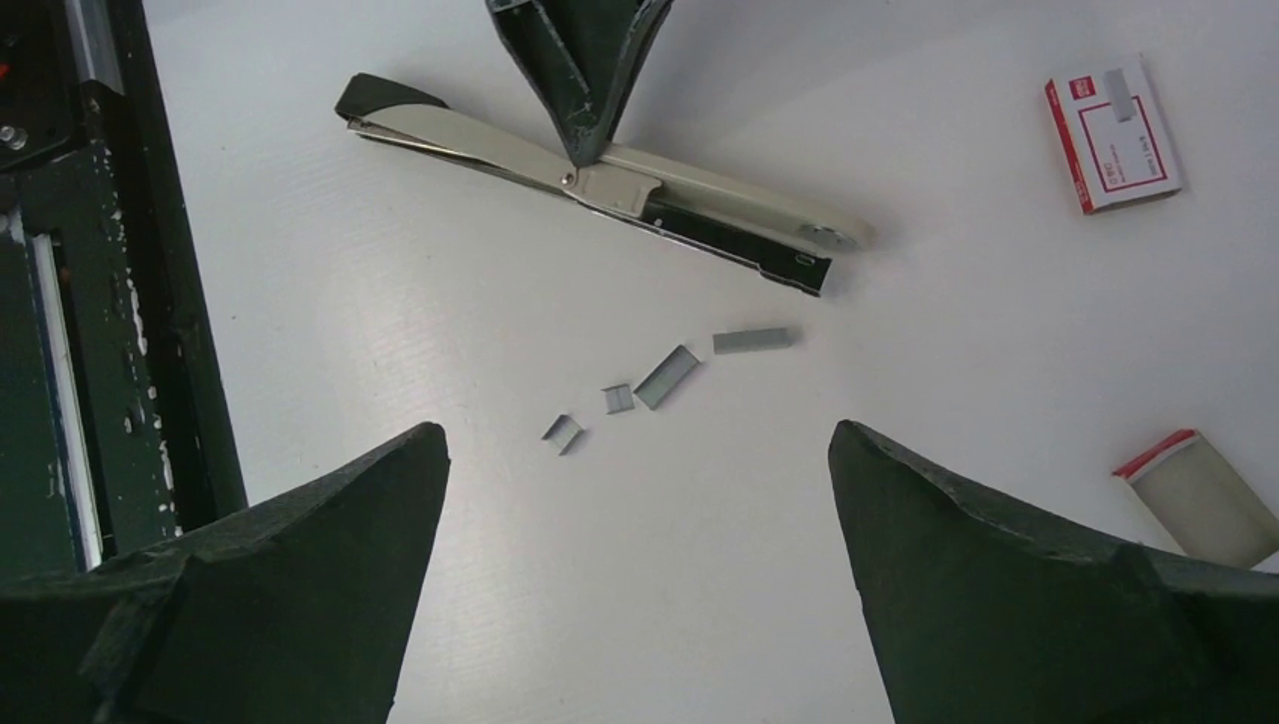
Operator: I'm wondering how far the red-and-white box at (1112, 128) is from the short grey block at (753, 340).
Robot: Around 19.1 centimeters
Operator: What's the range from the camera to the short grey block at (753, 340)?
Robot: Around 31.8 centimeters
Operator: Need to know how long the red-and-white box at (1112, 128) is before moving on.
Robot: Around 6.8 centimeters
